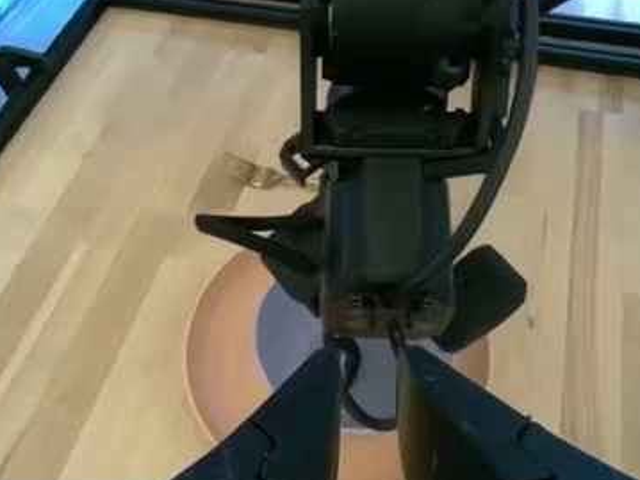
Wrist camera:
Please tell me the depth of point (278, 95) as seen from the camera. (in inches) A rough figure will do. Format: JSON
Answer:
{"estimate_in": 27}
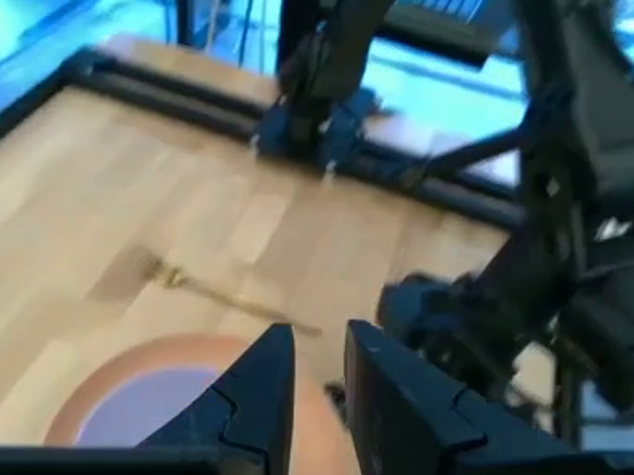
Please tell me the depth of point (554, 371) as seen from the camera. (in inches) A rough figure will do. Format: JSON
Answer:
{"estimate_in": 22}
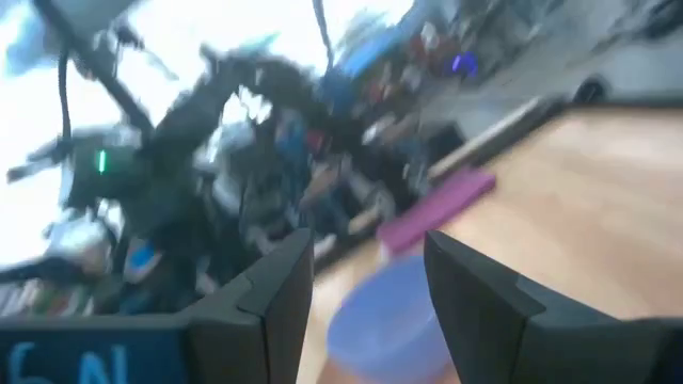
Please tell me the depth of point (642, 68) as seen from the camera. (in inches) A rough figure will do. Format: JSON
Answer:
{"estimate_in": 87}
